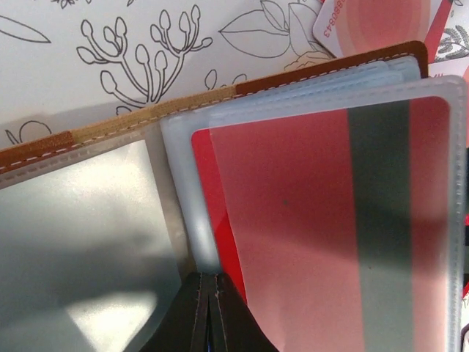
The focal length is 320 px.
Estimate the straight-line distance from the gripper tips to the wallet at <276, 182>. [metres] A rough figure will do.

0.04

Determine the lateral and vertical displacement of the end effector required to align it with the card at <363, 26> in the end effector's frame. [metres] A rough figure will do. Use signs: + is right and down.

(0.06, -0.07)

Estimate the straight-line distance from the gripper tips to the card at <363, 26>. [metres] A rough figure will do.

0.11

